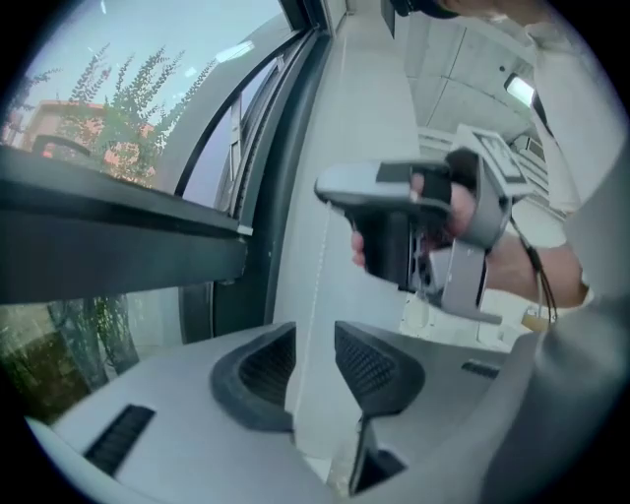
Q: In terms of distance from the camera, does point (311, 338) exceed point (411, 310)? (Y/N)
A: N
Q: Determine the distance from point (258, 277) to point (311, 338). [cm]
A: 15
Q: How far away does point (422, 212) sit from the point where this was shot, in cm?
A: 9
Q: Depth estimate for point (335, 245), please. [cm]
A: 25
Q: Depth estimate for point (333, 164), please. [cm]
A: 25
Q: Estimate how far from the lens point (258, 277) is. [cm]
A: 24
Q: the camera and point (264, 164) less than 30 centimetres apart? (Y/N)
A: Y
